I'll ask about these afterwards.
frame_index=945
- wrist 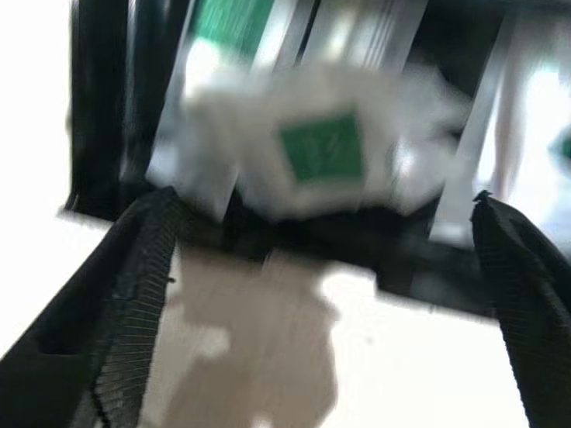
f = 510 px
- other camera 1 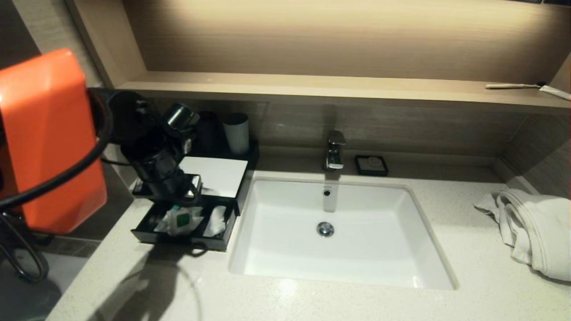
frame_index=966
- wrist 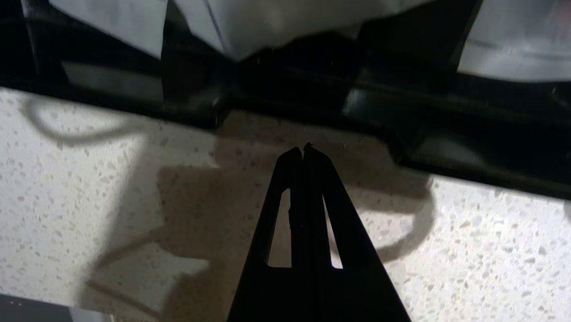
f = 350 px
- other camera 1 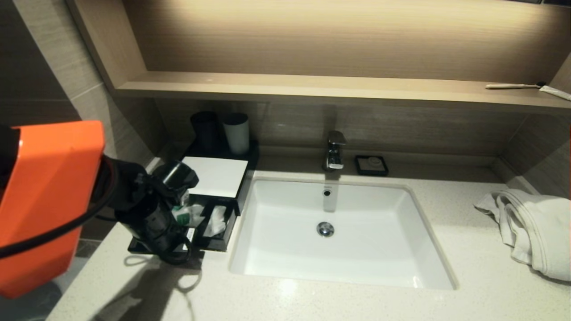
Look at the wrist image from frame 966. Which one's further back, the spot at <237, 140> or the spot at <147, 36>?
The spot at <237, 140>
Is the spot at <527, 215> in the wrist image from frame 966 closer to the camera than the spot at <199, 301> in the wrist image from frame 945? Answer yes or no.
Yes
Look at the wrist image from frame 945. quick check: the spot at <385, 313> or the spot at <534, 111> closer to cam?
The spot at <534, 111>
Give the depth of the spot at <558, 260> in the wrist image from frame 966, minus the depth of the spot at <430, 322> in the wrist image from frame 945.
-9.0 centimetres
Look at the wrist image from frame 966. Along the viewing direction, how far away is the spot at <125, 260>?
Approx. 19.3 centimetres
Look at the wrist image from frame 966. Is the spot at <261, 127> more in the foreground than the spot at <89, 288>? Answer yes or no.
Yes
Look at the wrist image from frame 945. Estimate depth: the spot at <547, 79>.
Approx. 17.8 centimetres
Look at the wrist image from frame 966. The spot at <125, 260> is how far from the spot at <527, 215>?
Approx. 20.3 centimetres
